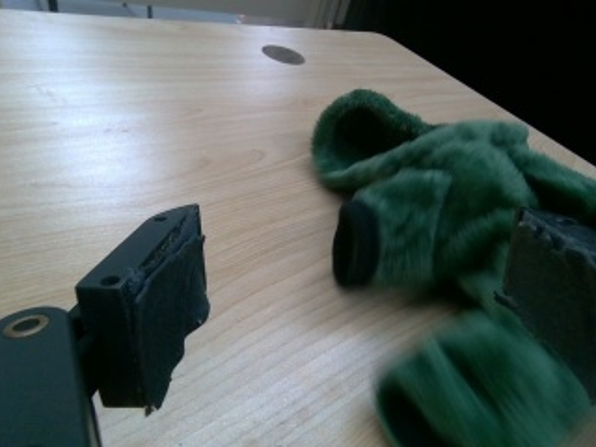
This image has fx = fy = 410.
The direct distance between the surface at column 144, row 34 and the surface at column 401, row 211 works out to 12.8 inches.
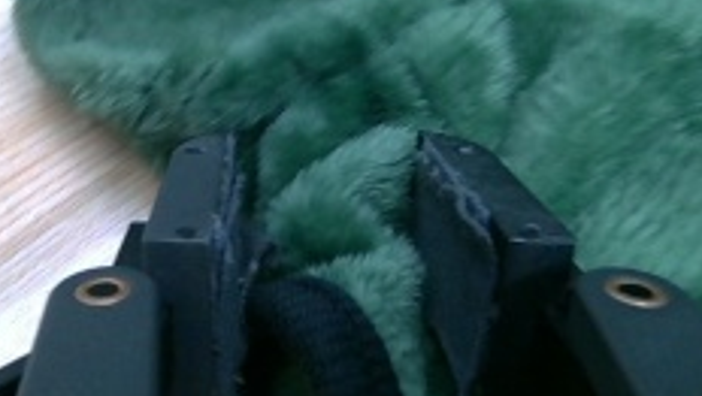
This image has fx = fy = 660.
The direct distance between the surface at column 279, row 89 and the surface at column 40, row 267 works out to 1.9 inches.
